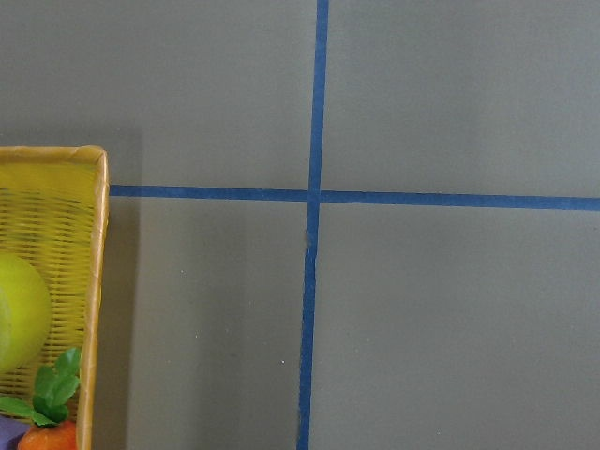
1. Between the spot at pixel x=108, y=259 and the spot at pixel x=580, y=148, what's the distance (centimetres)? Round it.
41
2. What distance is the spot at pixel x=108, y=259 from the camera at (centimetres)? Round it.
39
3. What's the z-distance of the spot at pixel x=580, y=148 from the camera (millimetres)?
349
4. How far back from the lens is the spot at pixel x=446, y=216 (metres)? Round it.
0.36
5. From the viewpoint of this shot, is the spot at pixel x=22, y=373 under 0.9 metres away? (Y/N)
Y
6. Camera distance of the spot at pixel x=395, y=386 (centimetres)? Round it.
35
